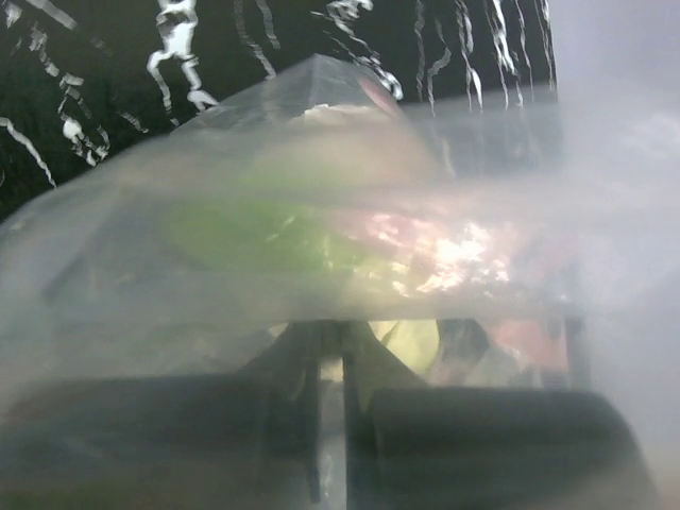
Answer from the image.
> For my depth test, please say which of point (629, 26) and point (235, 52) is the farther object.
point (629, 26)
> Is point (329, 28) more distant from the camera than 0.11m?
yes
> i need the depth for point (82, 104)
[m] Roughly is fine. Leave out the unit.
0.16
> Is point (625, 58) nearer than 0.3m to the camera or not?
no
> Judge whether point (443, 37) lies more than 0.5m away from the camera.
no
